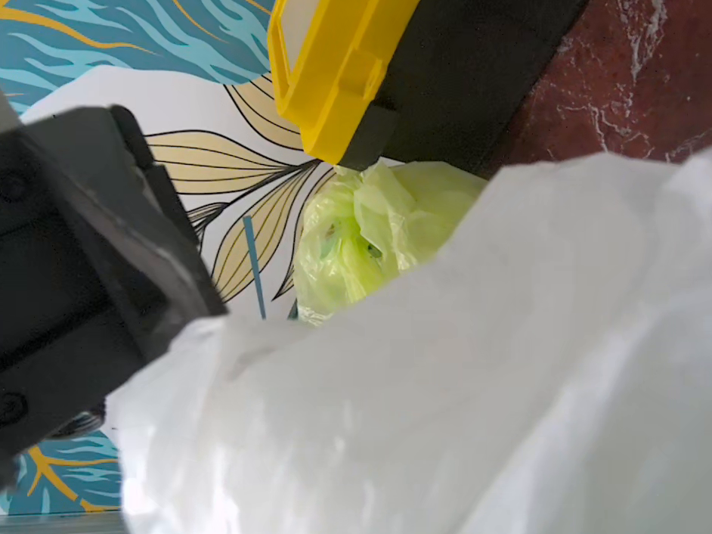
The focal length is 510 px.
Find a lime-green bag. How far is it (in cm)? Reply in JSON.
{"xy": [381, 217], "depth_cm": 34.7}
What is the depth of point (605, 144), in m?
0.343
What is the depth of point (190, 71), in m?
0.508
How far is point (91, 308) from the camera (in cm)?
13.8
